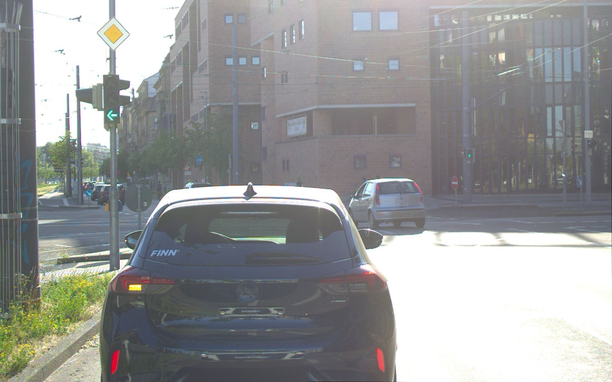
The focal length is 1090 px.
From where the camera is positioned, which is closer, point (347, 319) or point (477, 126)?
point (347, 319)

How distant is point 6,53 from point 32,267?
2.11 meters

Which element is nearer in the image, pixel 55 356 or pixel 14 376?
pixel 14 376

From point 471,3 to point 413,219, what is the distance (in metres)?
45.7

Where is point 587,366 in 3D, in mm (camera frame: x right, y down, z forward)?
(2299, 1448, 8855)

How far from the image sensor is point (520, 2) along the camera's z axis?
7408cm

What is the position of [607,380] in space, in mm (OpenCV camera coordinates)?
(2305, 1460, 8305)

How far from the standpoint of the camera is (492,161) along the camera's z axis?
240 ft

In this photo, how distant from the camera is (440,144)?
74.5 m

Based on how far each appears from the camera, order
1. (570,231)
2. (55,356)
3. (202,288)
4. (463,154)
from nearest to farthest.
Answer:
(202,288), (55,356), (570,231), (463,154)

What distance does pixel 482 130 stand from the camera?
66337 mm

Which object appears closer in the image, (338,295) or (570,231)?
(338,295)

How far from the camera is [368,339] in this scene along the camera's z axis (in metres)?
5.83

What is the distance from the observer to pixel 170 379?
5710 millimetres

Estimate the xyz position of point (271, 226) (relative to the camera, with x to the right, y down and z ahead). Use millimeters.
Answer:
(-182, 220, 6139)

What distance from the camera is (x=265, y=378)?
575 cm

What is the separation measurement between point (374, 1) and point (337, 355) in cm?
7018

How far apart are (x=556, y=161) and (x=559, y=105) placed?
145 inches

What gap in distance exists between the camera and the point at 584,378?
8.26 m

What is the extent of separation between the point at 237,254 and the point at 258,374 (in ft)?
3.29

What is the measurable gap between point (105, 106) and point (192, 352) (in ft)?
42.1

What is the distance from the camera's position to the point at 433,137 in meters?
74.4

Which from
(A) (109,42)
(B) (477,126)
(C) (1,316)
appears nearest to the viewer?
(C) (1,316)
